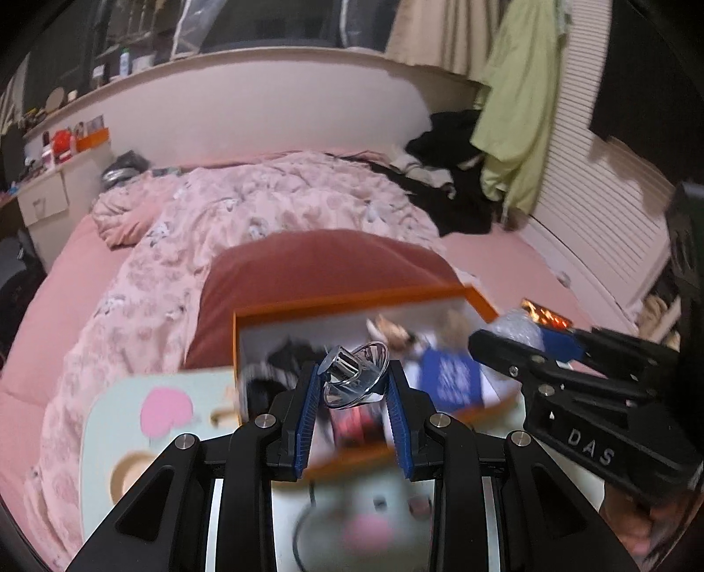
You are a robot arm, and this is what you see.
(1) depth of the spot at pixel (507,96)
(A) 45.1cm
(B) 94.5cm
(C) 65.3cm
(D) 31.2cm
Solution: (C)
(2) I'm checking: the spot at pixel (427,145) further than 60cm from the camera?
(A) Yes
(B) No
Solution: (A)
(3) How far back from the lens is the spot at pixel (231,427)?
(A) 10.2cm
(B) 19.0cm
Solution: (B)
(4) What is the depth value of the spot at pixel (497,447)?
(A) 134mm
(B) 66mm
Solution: (B)
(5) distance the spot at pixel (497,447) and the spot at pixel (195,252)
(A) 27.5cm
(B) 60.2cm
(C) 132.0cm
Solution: (B)
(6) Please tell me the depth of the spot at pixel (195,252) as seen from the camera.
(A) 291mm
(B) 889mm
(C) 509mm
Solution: (C)
